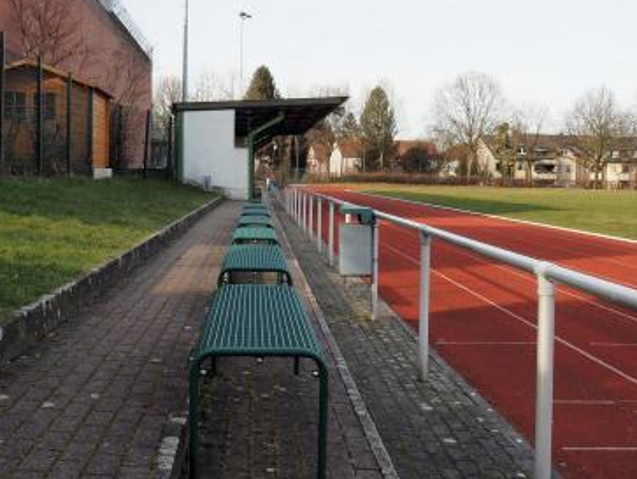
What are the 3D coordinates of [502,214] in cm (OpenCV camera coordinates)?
(694, -95, 2855)

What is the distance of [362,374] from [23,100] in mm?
12440

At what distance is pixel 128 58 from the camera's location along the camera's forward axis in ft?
164

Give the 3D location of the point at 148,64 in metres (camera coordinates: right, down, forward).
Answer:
(-14.49, -14.93, 62.07)

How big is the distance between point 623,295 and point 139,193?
63.4 feet

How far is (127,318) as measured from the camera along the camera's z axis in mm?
6626

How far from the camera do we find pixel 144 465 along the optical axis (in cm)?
322

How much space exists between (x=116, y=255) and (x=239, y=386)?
4793 millimetres

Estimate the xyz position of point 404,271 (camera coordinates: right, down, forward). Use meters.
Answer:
(1.38, 0.50, 12.21)

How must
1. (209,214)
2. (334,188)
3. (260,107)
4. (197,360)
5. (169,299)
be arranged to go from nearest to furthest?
1. (197,360)
2. (169,299)
3. (209,214)
4. (260,107)
5. (334,188)

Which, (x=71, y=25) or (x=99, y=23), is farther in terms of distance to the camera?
(x=99, y=23)

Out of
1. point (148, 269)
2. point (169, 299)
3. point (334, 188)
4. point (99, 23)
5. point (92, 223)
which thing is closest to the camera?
point (169, 299)

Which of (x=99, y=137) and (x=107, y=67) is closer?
(x=99, y=137)

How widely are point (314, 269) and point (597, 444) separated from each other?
738 centimetres

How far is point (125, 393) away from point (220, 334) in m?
1.00

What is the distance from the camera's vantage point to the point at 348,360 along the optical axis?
6.08m

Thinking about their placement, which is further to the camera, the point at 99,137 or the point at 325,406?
the point at 99,137

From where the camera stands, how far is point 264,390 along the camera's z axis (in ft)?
15.8

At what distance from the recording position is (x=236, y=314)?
13.6ft

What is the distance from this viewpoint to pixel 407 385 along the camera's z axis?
5.42m

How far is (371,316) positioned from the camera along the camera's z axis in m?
7.83

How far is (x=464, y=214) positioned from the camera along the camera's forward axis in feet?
92.8

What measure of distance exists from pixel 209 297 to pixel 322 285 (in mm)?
2362
